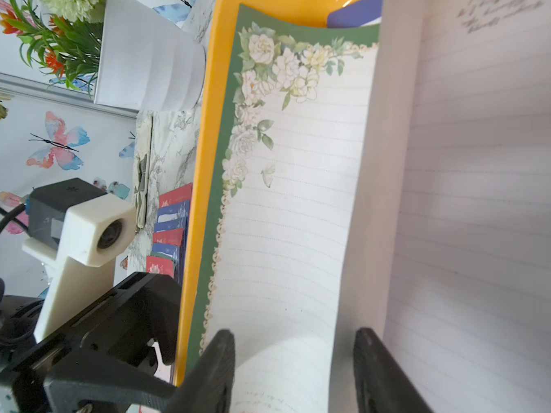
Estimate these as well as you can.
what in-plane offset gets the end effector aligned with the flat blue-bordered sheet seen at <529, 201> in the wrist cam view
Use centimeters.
Right by 7.9 cm, up by 4.4 cm.

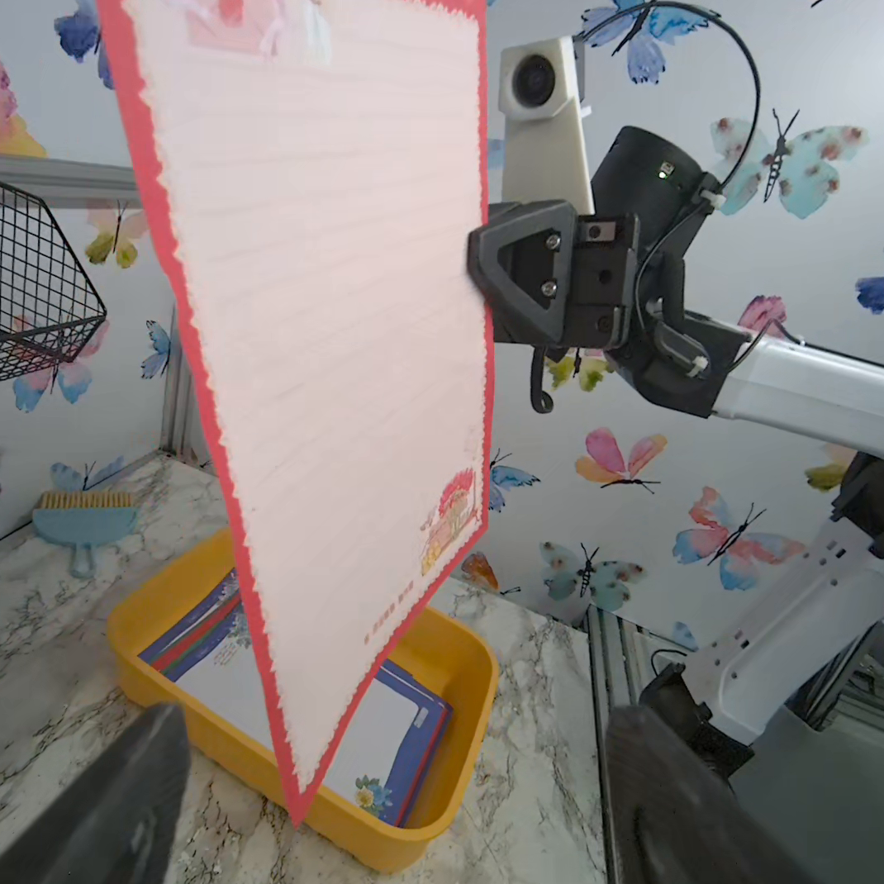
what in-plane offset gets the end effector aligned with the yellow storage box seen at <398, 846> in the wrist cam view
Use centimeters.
Right by 0.5 cm, down by 37.8 cm.

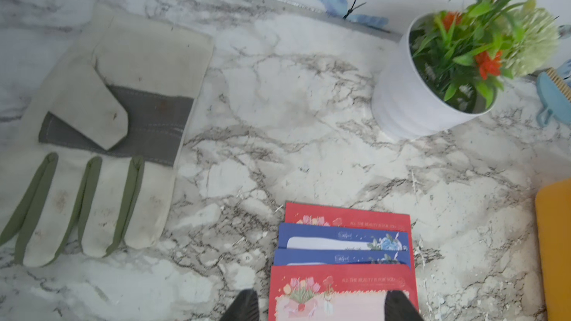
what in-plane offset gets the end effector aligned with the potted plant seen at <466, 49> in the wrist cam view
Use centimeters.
Right by 13.6 cm, up by 6.0 cm.

